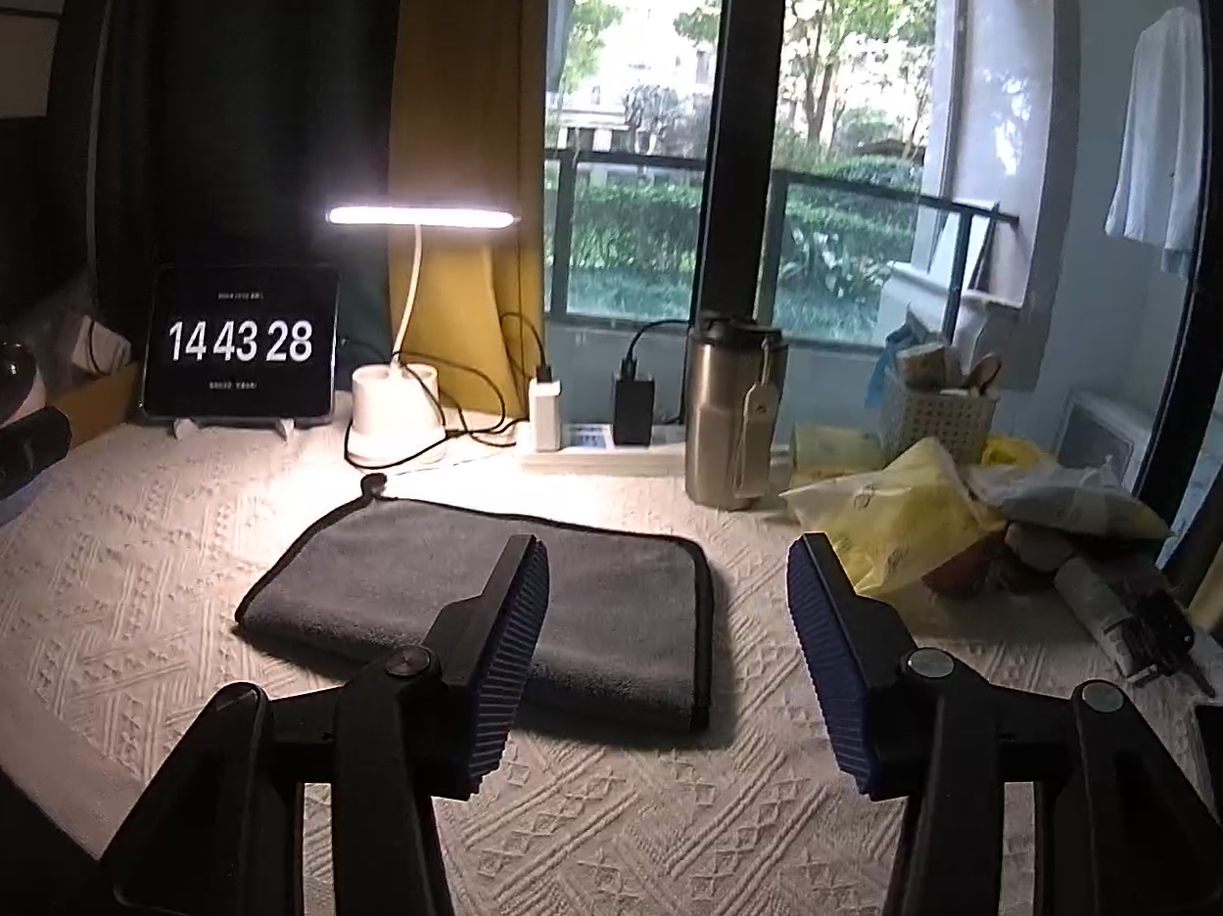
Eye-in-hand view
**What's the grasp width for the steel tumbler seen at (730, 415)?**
0.079m

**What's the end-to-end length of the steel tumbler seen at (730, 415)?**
0.170m

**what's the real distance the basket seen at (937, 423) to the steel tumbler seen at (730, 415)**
0.207m

